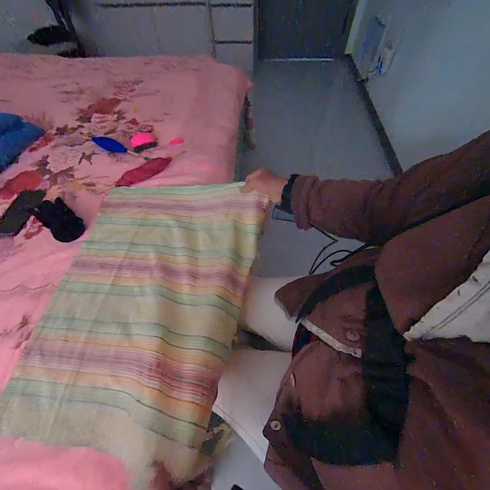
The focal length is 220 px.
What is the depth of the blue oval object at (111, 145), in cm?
80.4
